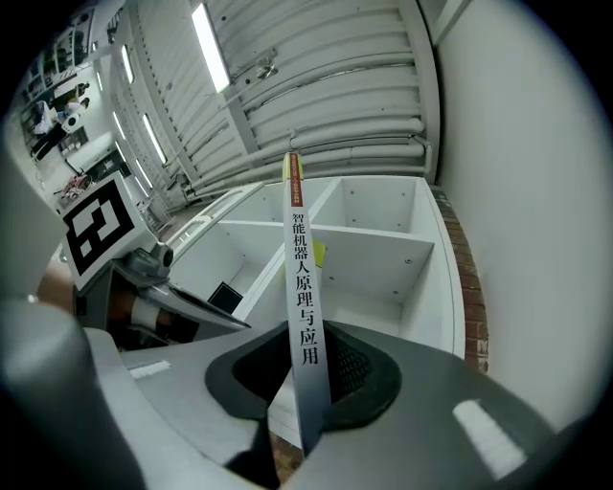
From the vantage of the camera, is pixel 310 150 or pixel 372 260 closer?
pixel 372 260

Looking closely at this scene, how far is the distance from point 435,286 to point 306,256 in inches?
9.30

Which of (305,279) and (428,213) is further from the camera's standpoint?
(428,213)

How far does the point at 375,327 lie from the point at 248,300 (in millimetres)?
335

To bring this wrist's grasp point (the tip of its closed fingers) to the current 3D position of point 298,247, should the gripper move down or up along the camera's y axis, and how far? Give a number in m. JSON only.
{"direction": "up", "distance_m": 0.053}

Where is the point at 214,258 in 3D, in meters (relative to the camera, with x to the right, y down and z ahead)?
(-0.377, 0.045, 0.533)

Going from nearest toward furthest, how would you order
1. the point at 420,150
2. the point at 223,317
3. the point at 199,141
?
the point at 223,317
the point at 420,150
the point at 199,141

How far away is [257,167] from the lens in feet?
5.09

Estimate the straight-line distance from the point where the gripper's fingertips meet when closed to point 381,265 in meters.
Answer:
0.26

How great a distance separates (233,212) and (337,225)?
44.8 cm

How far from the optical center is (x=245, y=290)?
1.823ft

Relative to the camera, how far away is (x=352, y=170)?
1063 mm

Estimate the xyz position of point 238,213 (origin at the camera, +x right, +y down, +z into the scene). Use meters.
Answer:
(-0.310, -0.154, 0.611)

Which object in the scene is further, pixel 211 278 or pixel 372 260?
pixel 211 278

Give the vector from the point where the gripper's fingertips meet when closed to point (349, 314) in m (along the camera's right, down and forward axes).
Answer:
(0.130, 0.140, 0.284)

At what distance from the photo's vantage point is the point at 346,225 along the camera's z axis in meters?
0.61

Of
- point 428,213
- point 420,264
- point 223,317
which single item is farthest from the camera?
point 428,213

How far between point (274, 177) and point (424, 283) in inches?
64.94

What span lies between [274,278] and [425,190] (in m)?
0.46

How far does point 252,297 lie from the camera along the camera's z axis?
0.742 feet

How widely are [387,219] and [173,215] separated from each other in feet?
14.56

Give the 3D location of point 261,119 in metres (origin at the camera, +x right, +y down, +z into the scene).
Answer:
(-0.540, -1.529, 1.341)

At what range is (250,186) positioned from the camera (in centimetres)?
73.9

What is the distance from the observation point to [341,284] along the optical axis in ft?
1.41

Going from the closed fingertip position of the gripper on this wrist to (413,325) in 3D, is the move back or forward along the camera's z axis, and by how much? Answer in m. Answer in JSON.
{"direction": "forward", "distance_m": 0.126}

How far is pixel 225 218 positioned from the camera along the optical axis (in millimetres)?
559

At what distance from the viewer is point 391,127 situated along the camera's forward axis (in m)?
0.69
